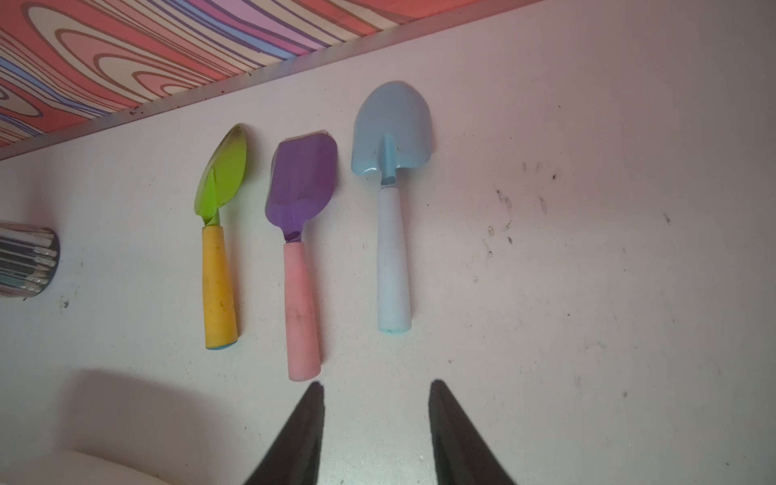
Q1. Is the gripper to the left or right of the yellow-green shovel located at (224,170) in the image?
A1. Right

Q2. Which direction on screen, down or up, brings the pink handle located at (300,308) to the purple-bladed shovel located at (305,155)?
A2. Up

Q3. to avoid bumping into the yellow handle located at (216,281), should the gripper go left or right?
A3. Right

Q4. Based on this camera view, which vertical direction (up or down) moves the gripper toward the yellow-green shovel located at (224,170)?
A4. Up

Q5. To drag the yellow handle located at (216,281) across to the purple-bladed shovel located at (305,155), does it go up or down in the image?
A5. Up

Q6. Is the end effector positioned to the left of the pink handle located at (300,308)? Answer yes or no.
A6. No

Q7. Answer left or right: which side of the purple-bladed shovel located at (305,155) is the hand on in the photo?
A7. Right

